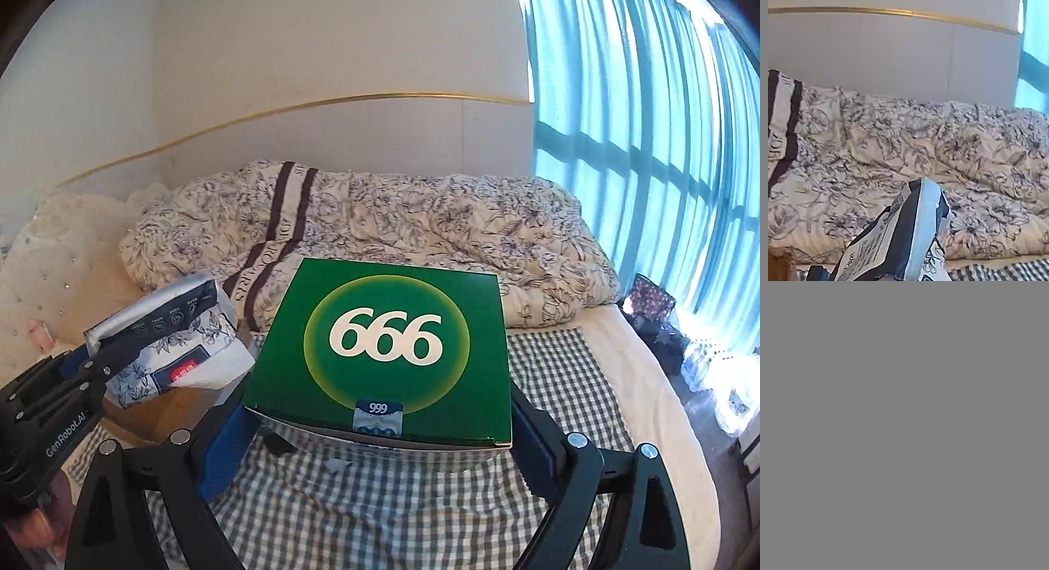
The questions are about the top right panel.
what's the real distance the surface at x=922, y=85 to the floral quilt at x=821, y=157
Answer in a sentence.
Answer:
The surface at x=922, y=85 and the floral quilt at x=821, y=157 sit about 62.4cm from each other.
Any idea how far the surface at x=1003, y=94 is from the surface at x=853, y=137? Answer in a sentence.
Answer:
The vector from the surface at x=1003, y=94 to the surface at x=853, y=137 has a length of 80.8cm.
The floral quilt at x=821, y=157 is how far from the camera? Answer in a sentence.
Answer:
The estimated depth of the floral quilt at x=821, y=157 from the camera is 88.9cm.
How far off is the surface at x=1003, y=94 from whoever took this picture? Answer in a sentence.
Answer:
From the viewpoint of this photo, the surface at x=1003, y=94 is 142.5cm away.
Compare the depth of the surface at x=1028, y=124 and the surface at x=985, y=250; which is closer to the camera? Answer in a sentence.
Answer:
Looking at the surface at x=1028, y=124 and the surface at x=985, y=250, the camera sits closer to the surface at x=985, y=250.
